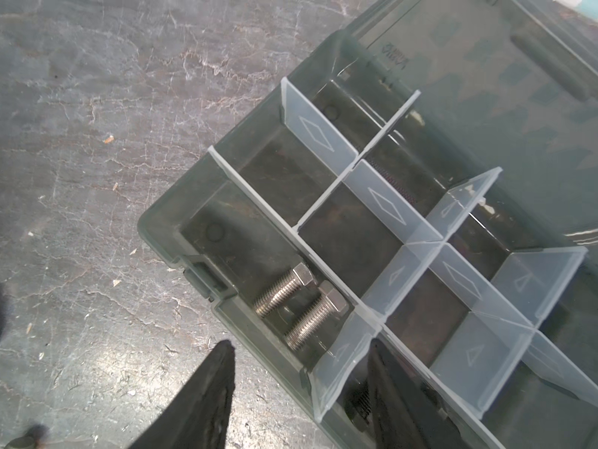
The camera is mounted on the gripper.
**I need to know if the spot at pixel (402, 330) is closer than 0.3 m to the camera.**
yes

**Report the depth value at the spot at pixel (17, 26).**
0.220 m

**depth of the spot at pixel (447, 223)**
0.167 m

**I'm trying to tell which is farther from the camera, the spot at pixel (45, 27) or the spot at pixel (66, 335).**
the spot at pixel (45, 27)

